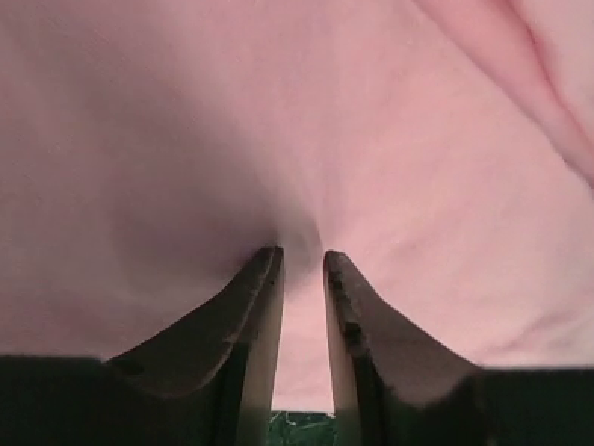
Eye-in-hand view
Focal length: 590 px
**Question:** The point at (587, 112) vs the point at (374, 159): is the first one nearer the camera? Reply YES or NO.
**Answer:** NO

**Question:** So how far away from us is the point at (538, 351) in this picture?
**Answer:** Its depth is about 0.261 m.

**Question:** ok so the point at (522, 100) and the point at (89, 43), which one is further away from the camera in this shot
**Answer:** I think the point at (522, 100).

